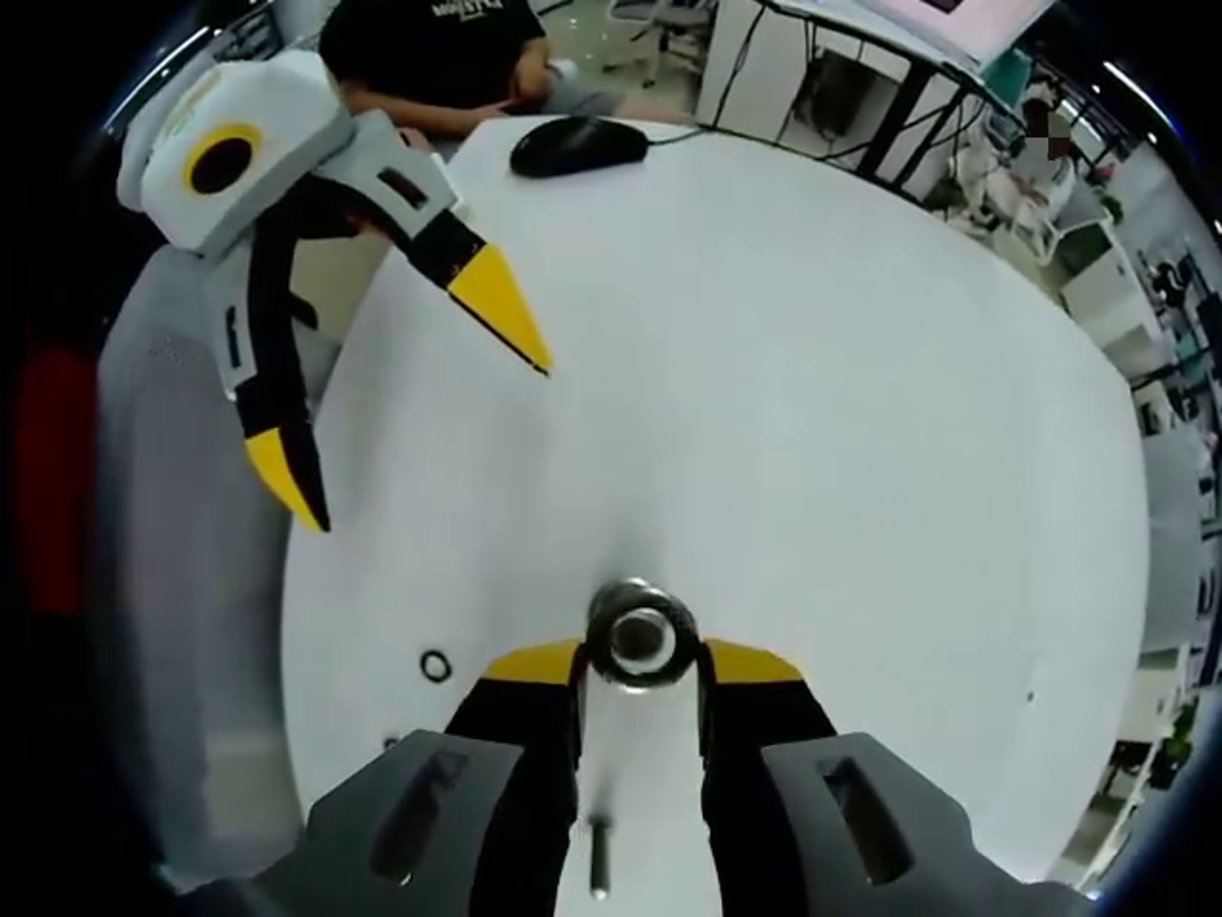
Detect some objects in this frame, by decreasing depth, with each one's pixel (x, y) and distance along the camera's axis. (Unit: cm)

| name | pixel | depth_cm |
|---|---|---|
| black computer mouse | [564, 146] | 23.2 |
| white desk | [785, 398] | 21.6 |

